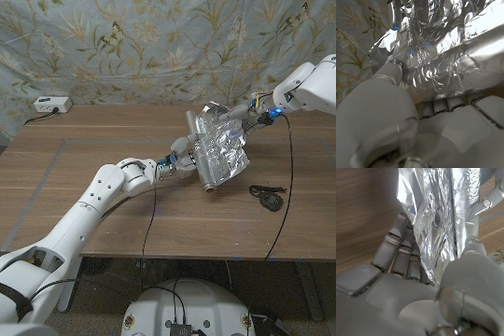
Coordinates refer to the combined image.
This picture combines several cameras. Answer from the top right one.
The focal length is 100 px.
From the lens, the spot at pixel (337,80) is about 39.8 centimeters away.
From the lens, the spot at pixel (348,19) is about 49.2 centimeters away.
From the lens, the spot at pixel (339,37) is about 44.4 centimeters away.
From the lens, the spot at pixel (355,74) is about 44.3 centimeters away.
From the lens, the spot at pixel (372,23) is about 57.4 centimeters away.
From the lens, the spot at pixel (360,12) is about 55.1 centimeters away.
